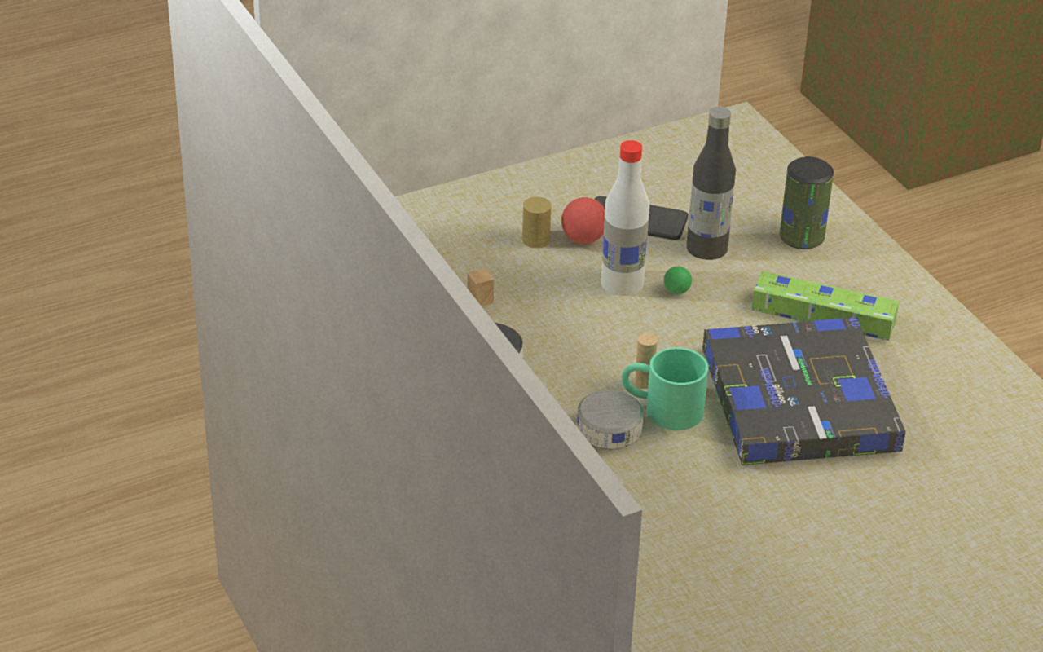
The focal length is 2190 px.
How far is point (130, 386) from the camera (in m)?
3.913
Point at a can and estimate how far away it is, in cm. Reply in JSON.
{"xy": [609, 419], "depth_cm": 280.4}
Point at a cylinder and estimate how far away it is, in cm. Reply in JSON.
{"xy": [644, 357], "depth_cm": 287.4}
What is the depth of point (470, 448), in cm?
228.8
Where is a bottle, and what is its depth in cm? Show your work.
Position in the image: (626, 226)
Edges: (604, 216), (647, 219)
Apparent size = sqrt((647 - 604)^2 + (219 - 216)^2) = 43 px
Real size: about 5.9 cm
Distance = focal length * real size / apparent size = 2190 * 5.9 / 43 = 300.5 cm
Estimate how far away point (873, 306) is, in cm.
300.0
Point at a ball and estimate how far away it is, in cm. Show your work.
Position in the image: (583, 220)
Edges: (583, 197), (583, 243)
Apparent size = 243 - 197 = 46 px
Real size: about 6.5 cm
Distance = focal length * real size / apparent size = 2190 * 6.5 / 46 = 309.5 cm
